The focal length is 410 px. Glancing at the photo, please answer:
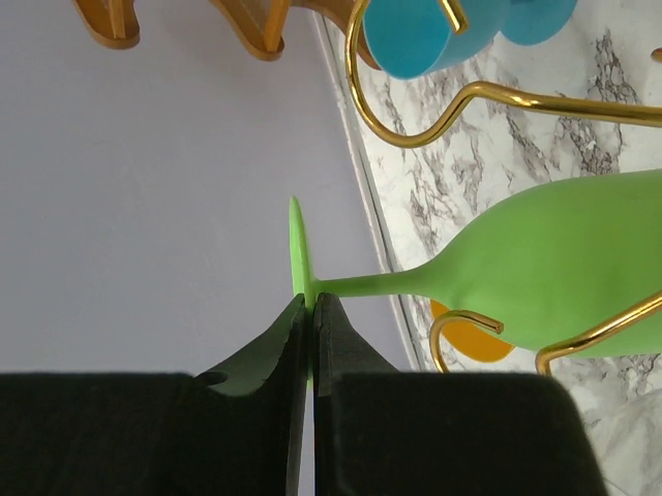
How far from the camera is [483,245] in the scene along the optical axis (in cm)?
15.7

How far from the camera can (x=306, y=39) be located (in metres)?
0.585

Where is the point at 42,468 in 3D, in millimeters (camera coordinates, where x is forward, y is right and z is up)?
(29, -21, -16)

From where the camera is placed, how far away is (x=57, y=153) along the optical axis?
16.78 inches

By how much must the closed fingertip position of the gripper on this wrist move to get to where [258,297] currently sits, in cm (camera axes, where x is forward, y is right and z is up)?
(41.8, -10.0, -4.2)

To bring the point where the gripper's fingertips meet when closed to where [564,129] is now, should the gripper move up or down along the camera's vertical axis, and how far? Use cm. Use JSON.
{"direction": "up", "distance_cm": 13.4}

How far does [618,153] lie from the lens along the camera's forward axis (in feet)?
1.140

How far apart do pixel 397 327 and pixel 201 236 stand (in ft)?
1.234

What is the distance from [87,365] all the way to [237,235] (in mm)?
231

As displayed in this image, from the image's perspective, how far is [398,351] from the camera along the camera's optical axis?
0.724m

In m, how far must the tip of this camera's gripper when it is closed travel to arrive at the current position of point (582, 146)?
0.340

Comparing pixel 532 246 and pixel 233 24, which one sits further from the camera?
pixel 233 24

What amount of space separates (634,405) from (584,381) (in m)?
0.049

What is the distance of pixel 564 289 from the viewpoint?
14.1 centimetres

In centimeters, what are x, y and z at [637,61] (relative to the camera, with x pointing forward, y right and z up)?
(31.3, 23.6, 15.0)

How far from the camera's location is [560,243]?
0.143 meters

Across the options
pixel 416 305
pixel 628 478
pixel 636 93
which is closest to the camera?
pixel 636 93

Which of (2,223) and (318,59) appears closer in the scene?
(2,223)

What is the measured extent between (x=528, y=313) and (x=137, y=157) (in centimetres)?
46.2

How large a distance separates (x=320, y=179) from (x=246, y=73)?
176 mm

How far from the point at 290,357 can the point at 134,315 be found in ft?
1.479

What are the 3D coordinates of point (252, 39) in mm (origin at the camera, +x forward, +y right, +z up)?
(414, -84, 220)

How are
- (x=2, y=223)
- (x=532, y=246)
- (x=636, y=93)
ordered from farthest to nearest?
(x=2, y=223) > (x=636, y=93) > (x=532, y=246)

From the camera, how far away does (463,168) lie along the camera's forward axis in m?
0.478

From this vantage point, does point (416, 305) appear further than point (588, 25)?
Yes

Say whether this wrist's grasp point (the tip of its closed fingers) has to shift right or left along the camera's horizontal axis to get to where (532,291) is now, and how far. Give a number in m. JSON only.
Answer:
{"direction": "right", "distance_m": 0.078}

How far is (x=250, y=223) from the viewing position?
0.555m
